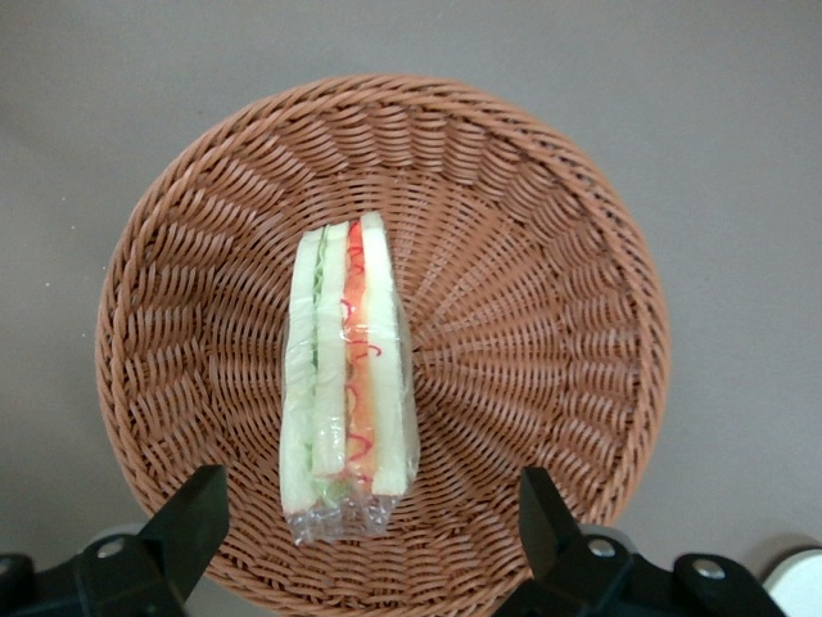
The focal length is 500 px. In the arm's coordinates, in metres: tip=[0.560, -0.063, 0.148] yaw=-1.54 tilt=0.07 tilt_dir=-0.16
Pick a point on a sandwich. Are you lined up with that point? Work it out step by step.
Sandwich: pixel (348, 372)
Spot straight below the gripper: (381, 445)
Error right in the picture ≈ -0.014 m
Error up in the picture ≈ 0.024 m
Picture right, in the arm's axes = (cos(yaw), sin(yaw)) = (cos(-1.54), sin(-1.54)) = (0.031, -1.000)
Picture up, in the arm's axes = (-sin(yaw), cos(yaw)) = (1.000, 0.031)
Move = error right × picture right + error up × picture up = -0.014 × (0.031, -1.000) + 0.024 × (1.000, 0.031) = (0.024, 0.015) m
New position = tip + move = (0.560, -0.063) + (0.024, 0.015) = (0.584, -0.048) m
Length of the move = √(0.024² + 0.015²) = 0.028 m
Lined up (within 0.02 m)? 0.028 ≥ 0.02, so no
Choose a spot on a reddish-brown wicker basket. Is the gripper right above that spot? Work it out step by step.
Reddish-brown wicker basket: pixel (159, 257)
Spot straight below the gripper: (381, 445)
Error right in the picture ≈ -0.117 m
Error up in the picture ≈ 0.075 m
Picture right, in the arm's axes = (cos(yaw), sin(yaw)) = (cos(-1.54), sin(-1.54)) = (0.031, -1.000)
Picture up, in the arm's axes = (-sin(yaw), cos(yaw)) = (1.000, 0.031)
Move = error right × picture right + error up × picture up = -0.117 × (0.031, -1.000) + 0.075 × (1.000, 0.031) = (0.071, 0.119) m
New position = tip + move = (0.560, -0.063) + (0.071, 0.119) = (0.631, 0.056) m
Length of the move = √(0.071² + 0.119²) = 0.139 m
Lined up (within 0.02 m)? 0.139 ≥ 0.02, so no
